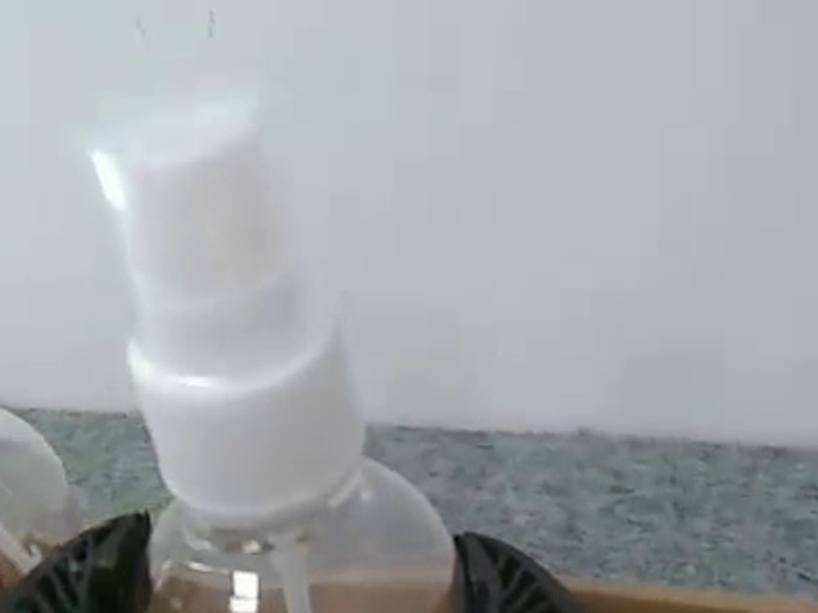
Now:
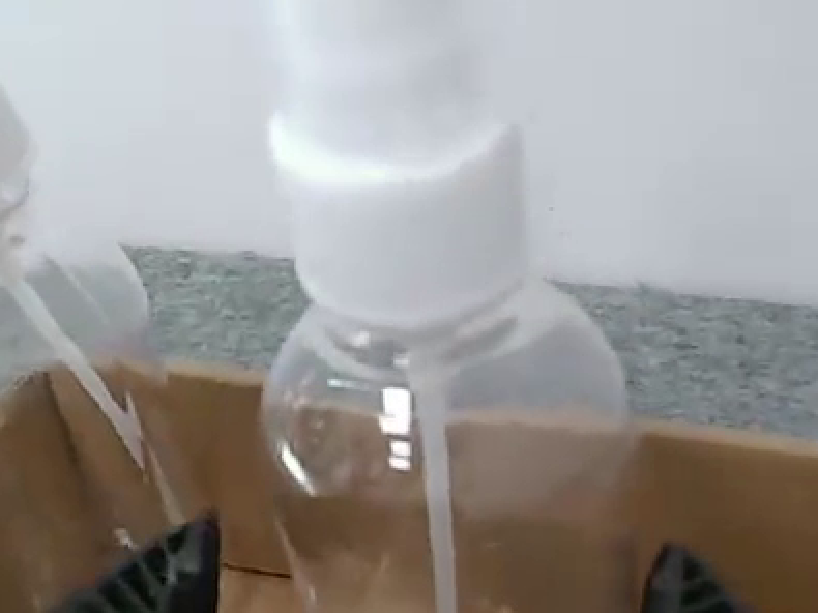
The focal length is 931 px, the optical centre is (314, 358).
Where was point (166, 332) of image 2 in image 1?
[128, 495]
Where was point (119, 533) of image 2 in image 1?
out of view
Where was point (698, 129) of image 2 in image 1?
[613, 286]
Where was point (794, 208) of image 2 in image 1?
[711, 354]
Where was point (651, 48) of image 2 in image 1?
[560, 216]
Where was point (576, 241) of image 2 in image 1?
[514, 391]
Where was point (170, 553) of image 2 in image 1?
on the gripper
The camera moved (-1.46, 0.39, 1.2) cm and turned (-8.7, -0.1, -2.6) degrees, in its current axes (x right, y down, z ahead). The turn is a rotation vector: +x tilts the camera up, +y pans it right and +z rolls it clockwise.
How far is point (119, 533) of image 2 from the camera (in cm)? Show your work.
In image 1: out of view, so can't triangulate
Depth by eye ~ 20.3 cm
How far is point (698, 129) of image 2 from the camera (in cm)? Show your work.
In image 1: (613, 286)
Lens distortion: small
Corrected for the turn = (613, 286) rotated by (8.7, 0.1, 2.6) degrees = (628, 155)
Parallax in x = 628 - 698 = -70 px
Pixels from centre = 628 - 314 = 314 px
Depth = (focal length * move right - pixels from centre * move ahead) / parallax = (931 * (-1.46) - 314 * 1.2) / (-70) = (-1359.26 - 376.8) / (-70) = -1736.06 / (-70) = 24.8 cm
